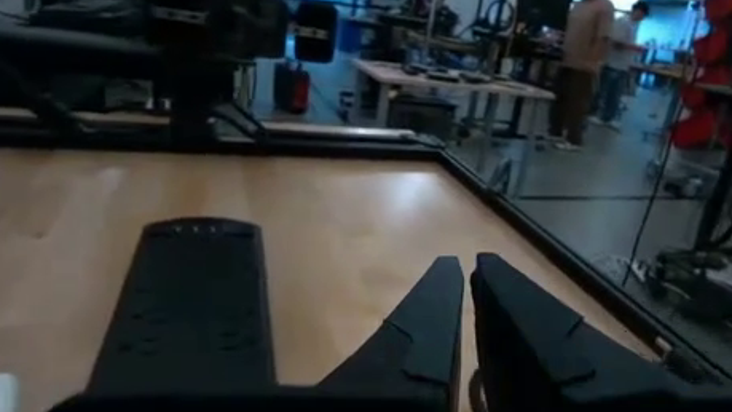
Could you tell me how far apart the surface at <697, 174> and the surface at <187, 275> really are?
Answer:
4.41 meters
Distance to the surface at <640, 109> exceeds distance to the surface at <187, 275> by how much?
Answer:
4.50 meters
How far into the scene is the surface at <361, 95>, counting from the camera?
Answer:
3.33 meters
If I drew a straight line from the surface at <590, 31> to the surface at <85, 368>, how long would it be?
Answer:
4.24 meters
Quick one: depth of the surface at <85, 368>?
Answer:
0.33 meters
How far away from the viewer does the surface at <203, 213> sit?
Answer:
0.55 meters
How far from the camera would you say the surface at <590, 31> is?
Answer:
3.82 meters
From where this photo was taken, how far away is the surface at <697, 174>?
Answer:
3.83 meters
